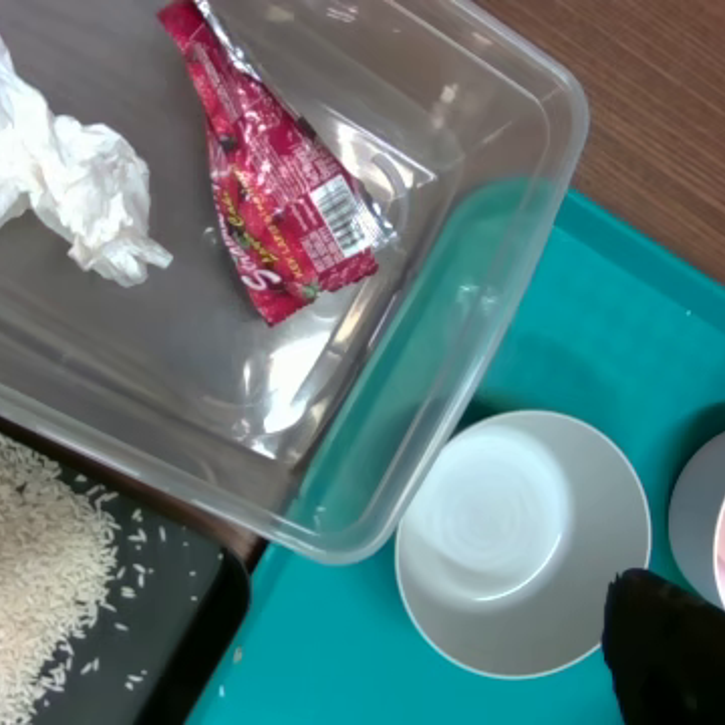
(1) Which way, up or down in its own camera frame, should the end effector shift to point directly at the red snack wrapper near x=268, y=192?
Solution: up
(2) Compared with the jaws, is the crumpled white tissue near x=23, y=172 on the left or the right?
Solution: left
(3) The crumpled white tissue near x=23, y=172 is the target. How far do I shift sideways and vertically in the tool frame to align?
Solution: 4.0 inches left / 1.2 inches up
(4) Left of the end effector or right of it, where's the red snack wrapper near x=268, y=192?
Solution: left
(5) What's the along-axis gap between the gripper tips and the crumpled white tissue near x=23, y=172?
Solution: 7.0 inches
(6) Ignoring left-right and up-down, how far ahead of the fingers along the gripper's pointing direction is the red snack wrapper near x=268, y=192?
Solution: 8.4 inches
